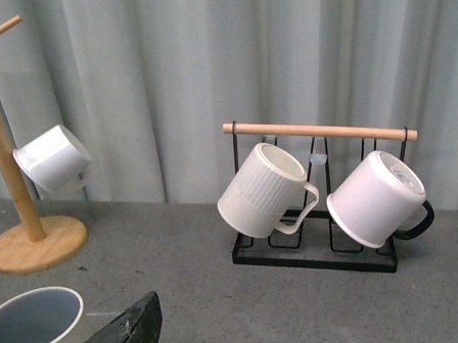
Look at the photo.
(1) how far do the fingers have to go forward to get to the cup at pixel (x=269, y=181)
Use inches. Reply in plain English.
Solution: Ignoring sideways offset, the cup at pixel (x=269, y=181) is ahead of the fingertips along the gripper's axis by 13.9 inches.
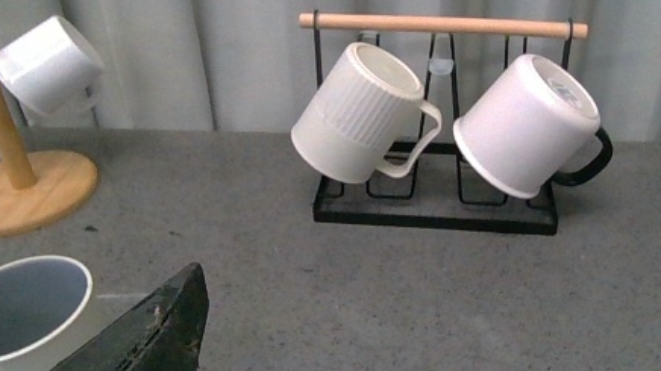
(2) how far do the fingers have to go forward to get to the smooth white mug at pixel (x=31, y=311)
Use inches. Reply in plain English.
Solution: Ignoring sideways offset, the smooth white mug at pixel (x=31, y=311) is ahead of the fingertips along the gripper's axis by 8.0 inches.
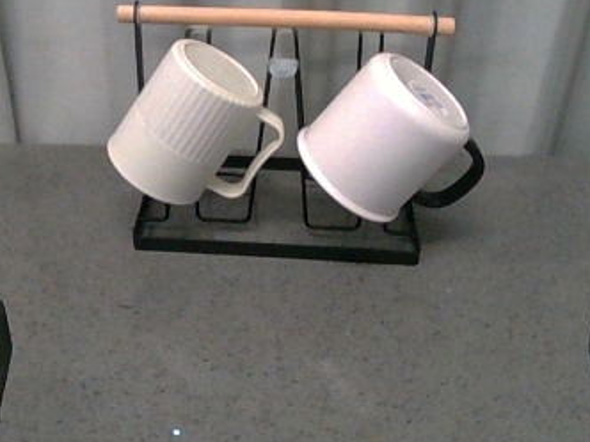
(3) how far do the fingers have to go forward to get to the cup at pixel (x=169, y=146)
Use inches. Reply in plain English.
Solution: Ignoring sideways offset, the cup at pixel (x=169, y=146) is ahead of the fingertips along the gripper's axis by 13.9 inches.
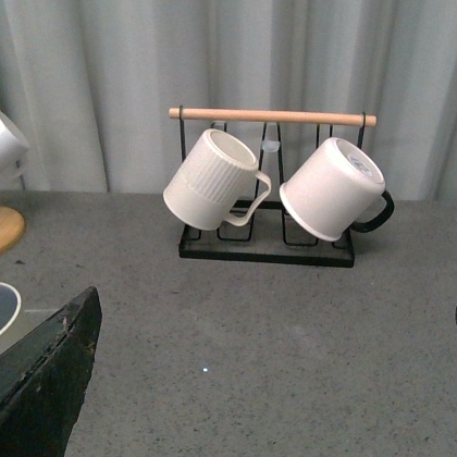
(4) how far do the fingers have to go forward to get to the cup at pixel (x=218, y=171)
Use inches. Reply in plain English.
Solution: Ignoring sideways offset, the cup at pixel (x=218, y=171) is ahead of the fingertips along the gripper's axis by 13.9 inches.
